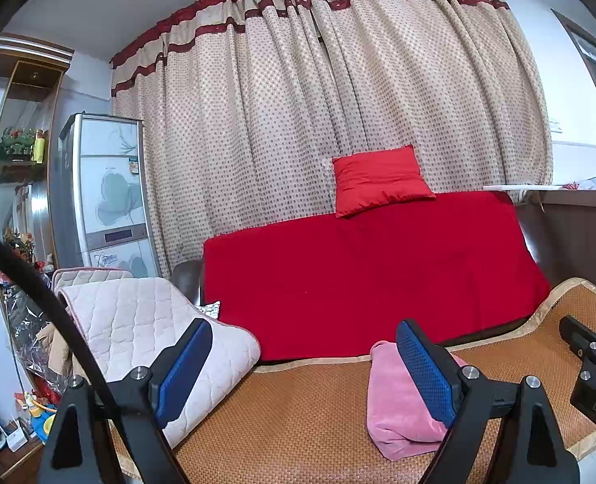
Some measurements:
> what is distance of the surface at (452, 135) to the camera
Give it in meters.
0.853 meters
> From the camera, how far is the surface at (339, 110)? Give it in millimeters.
909 millimeters
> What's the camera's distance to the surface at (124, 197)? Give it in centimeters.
113.7 centimeters
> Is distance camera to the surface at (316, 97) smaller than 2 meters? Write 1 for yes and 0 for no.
1
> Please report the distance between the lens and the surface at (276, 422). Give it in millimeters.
482 millimeters
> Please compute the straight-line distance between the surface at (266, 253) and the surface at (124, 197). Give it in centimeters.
90.9 centimeters
